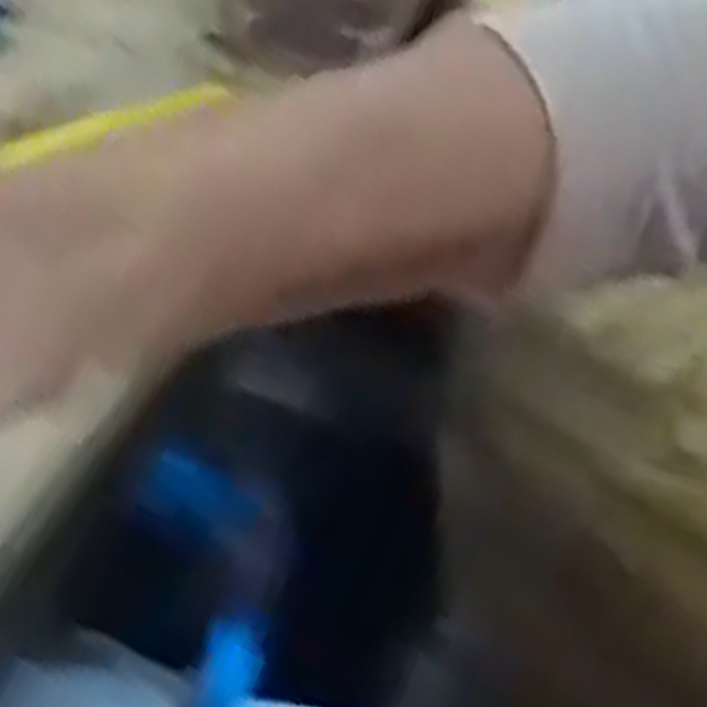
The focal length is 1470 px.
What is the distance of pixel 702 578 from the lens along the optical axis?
0.63 m

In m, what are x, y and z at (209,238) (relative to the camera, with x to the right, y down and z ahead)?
(-0.024, -0.019, 0.248)

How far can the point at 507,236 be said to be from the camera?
11.60 inches

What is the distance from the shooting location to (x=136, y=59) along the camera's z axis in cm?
55.3

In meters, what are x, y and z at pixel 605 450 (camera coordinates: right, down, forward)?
(0.106, 0.041, 0.620)

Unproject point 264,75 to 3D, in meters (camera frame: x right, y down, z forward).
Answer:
(-0.033, -0.104, 0.547)

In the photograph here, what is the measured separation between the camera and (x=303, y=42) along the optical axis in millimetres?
552

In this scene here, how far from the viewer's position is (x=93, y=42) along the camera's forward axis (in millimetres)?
560

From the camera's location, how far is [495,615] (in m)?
0.73

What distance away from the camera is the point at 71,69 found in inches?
21.70

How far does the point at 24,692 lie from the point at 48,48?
23.2 centimetres

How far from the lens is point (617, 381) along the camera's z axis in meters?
0.59

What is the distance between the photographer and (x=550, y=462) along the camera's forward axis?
2.120 ft
